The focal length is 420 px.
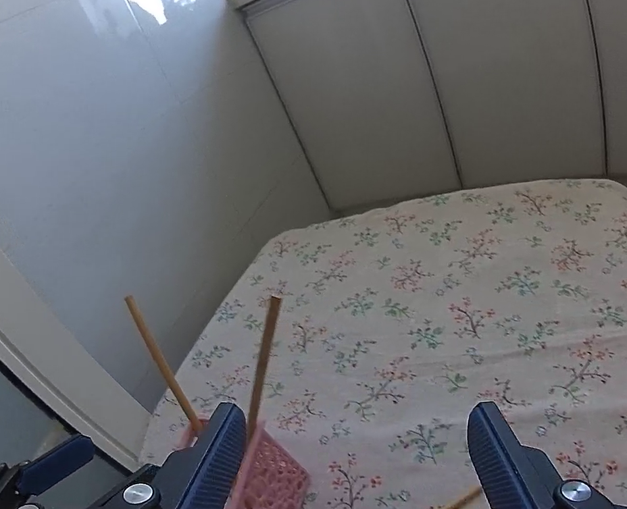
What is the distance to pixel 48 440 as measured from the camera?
1.142 feet

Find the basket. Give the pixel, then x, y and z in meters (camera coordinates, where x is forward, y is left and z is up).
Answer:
(271,496), at (0.288, 0.038, -0.190)

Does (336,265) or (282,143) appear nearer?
(336,265)

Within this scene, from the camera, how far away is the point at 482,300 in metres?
0.435

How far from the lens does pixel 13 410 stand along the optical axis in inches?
12.97

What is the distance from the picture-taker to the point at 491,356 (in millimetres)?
372

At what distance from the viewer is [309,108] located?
1067 mm

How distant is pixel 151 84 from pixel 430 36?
23.98 inches

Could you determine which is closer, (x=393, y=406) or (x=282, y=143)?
(x=393, y=406)

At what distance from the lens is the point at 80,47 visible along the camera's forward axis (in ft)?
1.799

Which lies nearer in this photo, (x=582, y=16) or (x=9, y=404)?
(x=9, y=404)

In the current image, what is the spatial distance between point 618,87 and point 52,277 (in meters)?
1.174

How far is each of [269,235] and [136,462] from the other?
0.638 metres

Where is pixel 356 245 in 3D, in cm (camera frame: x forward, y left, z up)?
(60.8, -6.3, 1.4)

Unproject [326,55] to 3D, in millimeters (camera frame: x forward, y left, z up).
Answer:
(953, -22, 501)

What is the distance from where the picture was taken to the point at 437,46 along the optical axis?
33.41 inches

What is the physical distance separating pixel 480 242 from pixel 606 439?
0.304 meters

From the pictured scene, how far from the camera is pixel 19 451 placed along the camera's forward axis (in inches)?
12.56
